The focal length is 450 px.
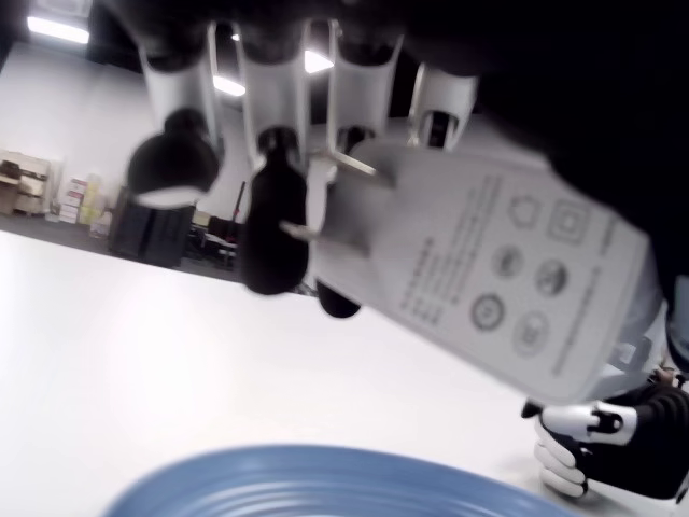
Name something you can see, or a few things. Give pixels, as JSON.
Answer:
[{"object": "charger", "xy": [490, 296]}, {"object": "plate", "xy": [323, 486]}]

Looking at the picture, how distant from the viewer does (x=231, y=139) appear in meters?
4.430
